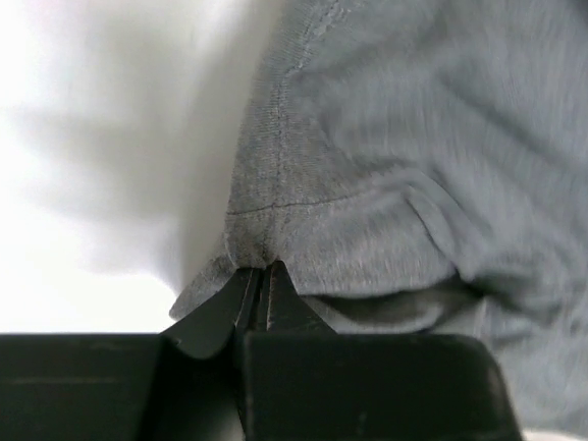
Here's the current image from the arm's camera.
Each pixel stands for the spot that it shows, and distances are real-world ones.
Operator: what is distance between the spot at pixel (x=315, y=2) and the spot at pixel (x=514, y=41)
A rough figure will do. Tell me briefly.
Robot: Straight line: 68 mm.
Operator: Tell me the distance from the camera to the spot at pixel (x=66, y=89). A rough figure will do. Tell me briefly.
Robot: 123 mm.
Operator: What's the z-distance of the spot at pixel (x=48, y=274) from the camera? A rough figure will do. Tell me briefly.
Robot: Roughly 178 mm.
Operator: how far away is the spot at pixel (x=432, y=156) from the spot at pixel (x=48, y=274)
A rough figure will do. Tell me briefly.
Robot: 175 mm
